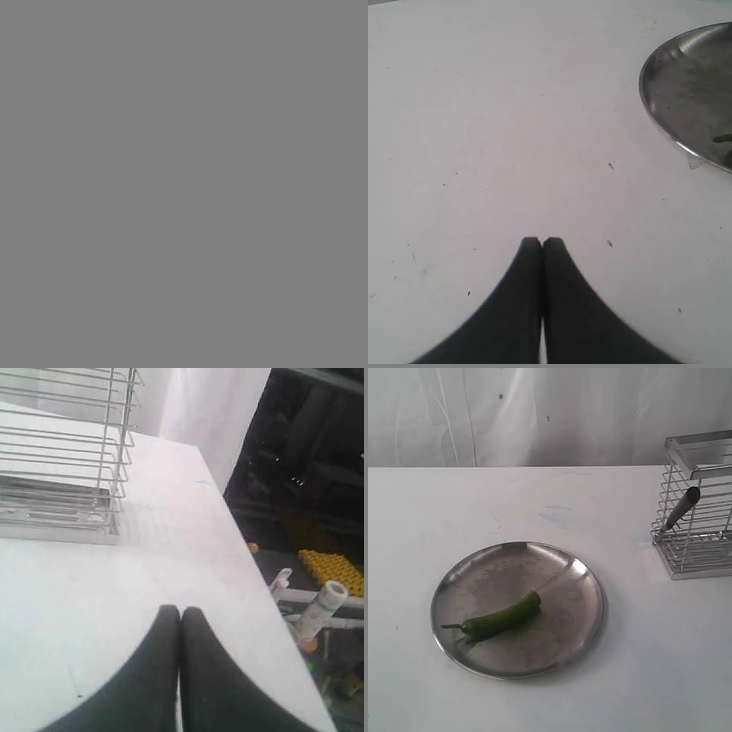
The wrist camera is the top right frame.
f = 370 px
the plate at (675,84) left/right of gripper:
right
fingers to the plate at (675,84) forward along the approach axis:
27 centimeters
